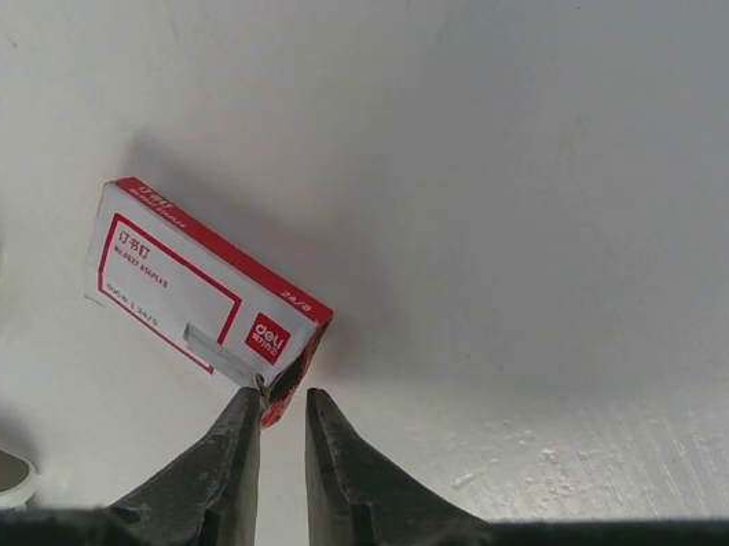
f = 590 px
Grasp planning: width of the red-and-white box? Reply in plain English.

The span of the red-and-white box from edge to edge is 0.034m.

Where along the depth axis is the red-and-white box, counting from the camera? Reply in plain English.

From the viewpoint of this photo, the red-and-white box is 0.150m away.

